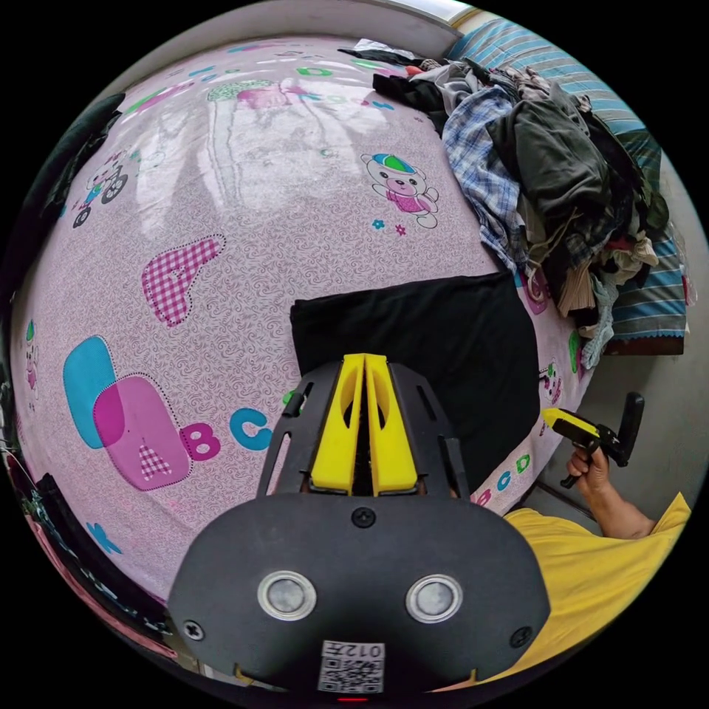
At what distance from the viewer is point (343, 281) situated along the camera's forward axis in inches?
10.17

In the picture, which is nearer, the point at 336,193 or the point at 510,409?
the point at 336,193

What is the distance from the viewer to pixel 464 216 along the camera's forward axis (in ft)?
1.111

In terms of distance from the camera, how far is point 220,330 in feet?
0.697

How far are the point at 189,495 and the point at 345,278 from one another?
1.253ft

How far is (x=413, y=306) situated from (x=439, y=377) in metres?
0.103

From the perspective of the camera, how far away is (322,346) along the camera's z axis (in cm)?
22.0

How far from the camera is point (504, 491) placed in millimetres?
395

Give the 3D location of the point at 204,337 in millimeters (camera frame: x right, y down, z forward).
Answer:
(-182, -27, 209)

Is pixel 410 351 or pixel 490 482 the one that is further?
pixel 490 482

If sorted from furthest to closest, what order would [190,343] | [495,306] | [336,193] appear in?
[495,306] > [336,193] > [190,343]

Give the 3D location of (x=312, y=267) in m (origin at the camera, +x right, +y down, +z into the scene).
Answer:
(-0.057, -0.117, 0.245)

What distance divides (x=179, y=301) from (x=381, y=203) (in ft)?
1.061

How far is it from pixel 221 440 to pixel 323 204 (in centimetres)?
34.9

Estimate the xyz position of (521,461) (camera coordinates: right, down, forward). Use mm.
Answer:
(432, 263, 407)

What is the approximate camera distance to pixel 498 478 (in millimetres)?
384

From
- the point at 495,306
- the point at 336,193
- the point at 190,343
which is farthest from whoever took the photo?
the point at 495,306

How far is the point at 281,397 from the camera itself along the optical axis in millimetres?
227

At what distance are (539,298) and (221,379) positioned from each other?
28.34 inches

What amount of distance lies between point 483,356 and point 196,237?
453mm

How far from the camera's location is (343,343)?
8.95 inches

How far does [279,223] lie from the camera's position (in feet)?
0.749

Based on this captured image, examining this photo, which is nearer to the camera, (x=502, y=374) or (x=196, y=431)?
(x=196, y=431)
